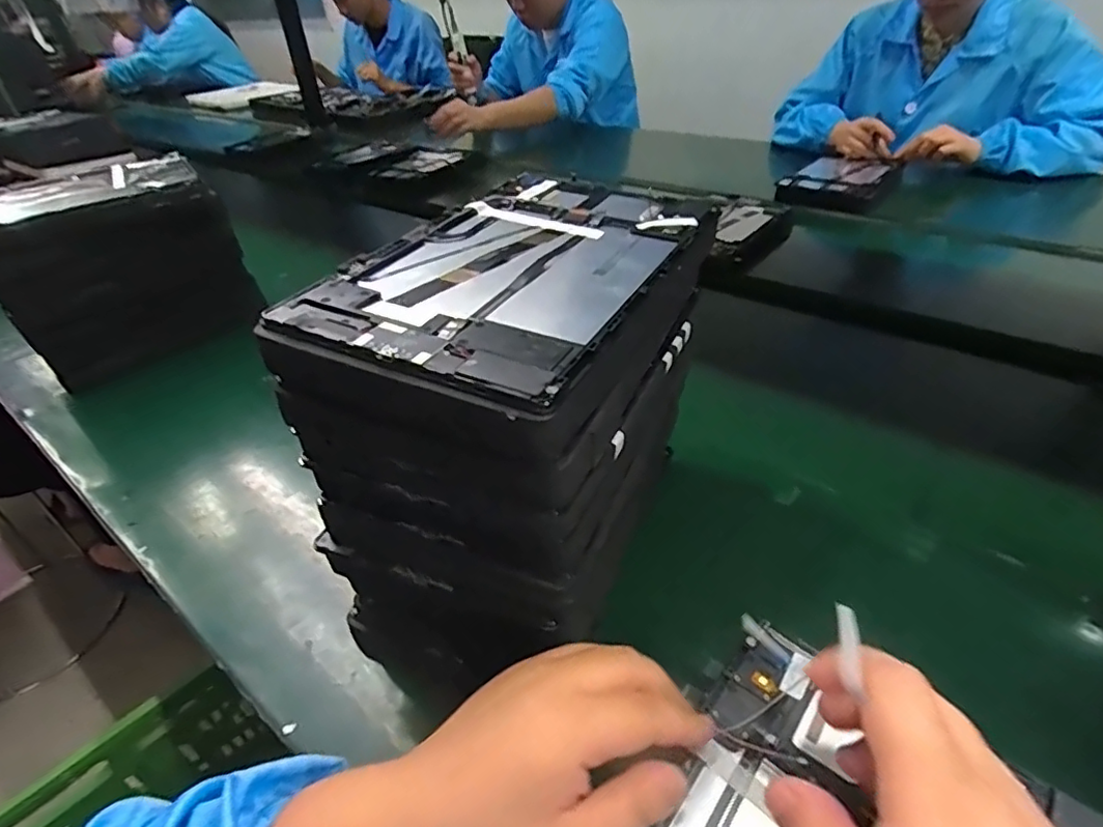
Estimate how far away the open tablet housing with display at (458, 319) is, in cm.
32.4
